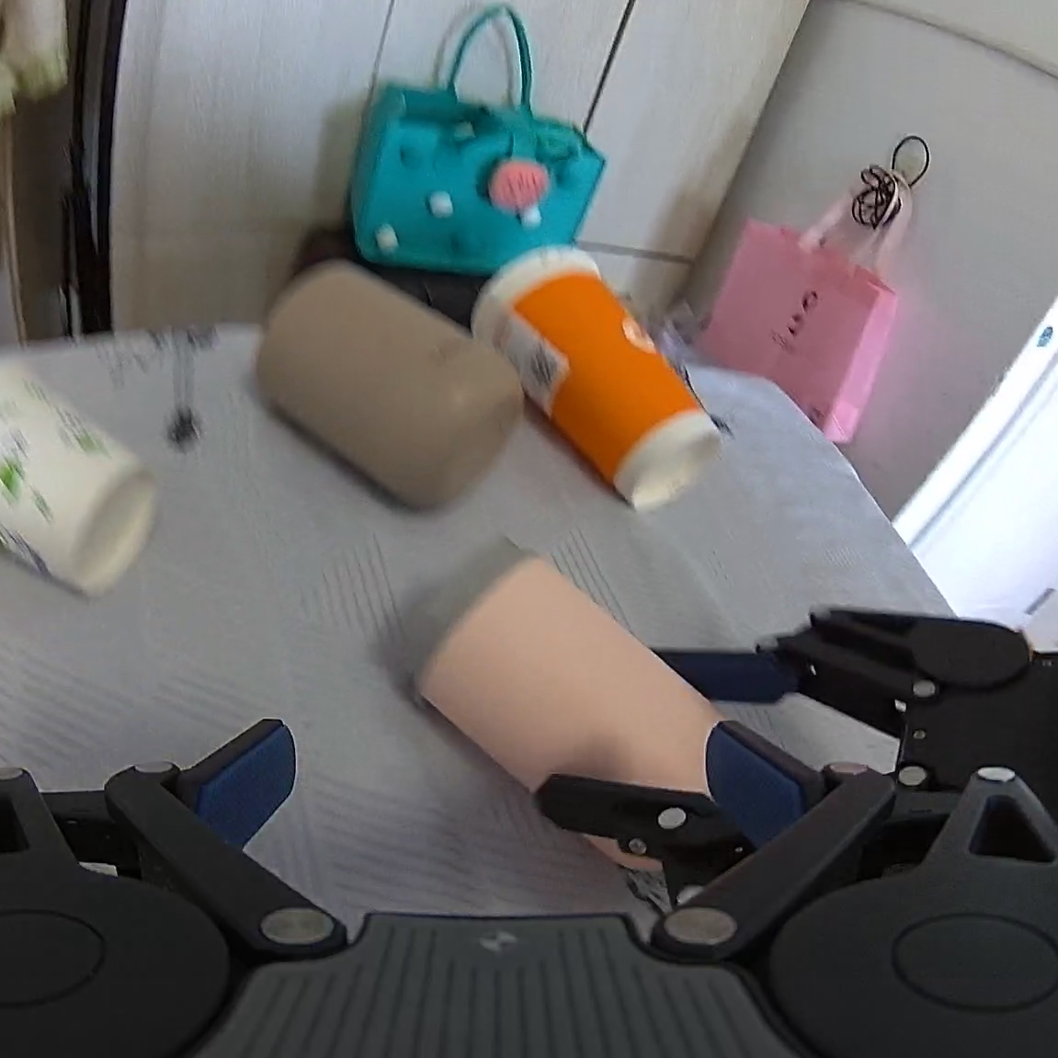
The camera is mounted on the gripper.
### In top-left-origin pixel coordinates, is the y of the tan bottle at [370, 370] minus the y of the teal felt tote positive or negative?
positive

### With y measured upward from the image's bottom edge, is the y of the tan bottle at [370, 370] greater than the y of the teal felt tote?
no

### After exchanging the positions of the teal felt tote and the tan bottle at [370, 370], would the camera see the tan bottle at [370, 370] as the nearer of the two?
no

